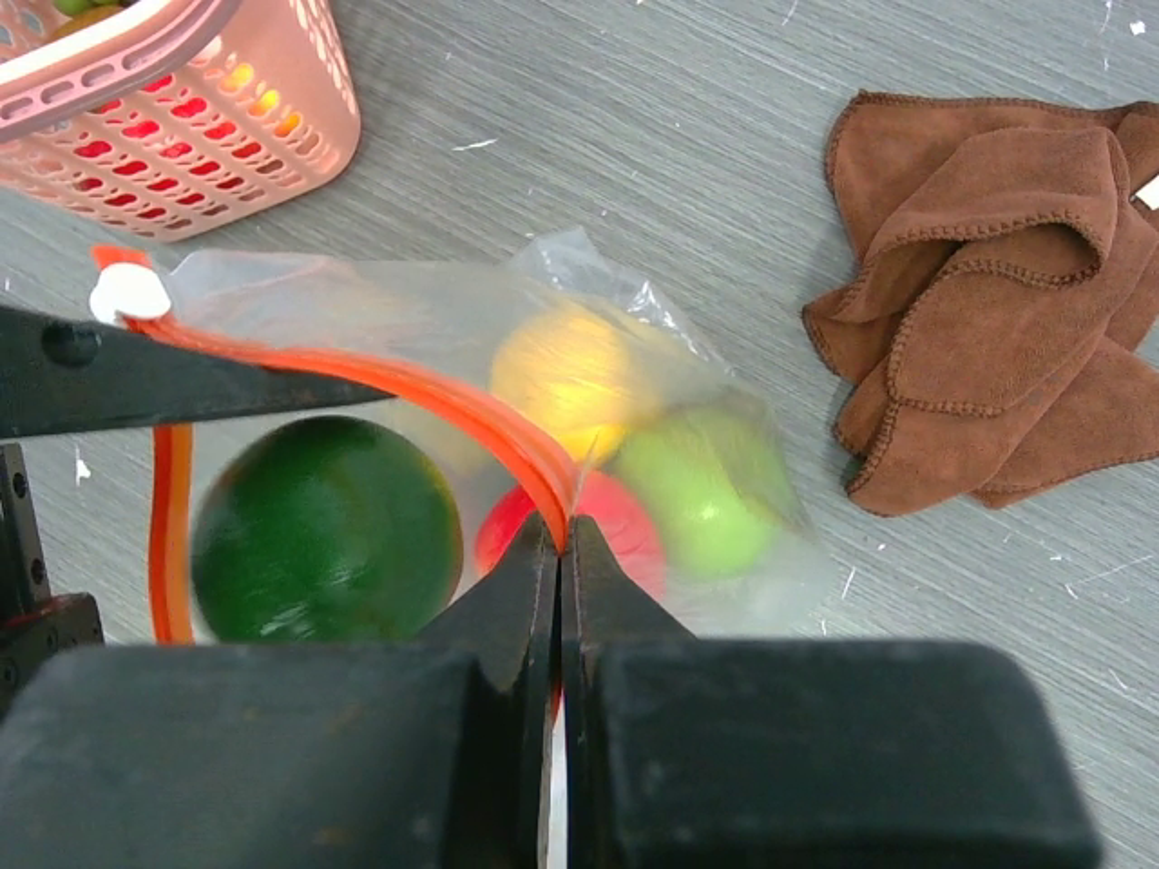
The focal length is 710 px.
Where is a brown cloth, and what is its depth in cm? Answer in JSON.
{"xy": [996, 312], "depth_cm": 31.7}
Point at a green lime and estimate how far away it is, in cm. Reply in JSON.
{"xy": [328, 534], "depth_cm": 15.9}
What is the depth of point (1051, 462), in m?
0.33
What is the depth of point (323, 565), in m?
0.16
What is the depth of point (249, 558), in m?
0.16
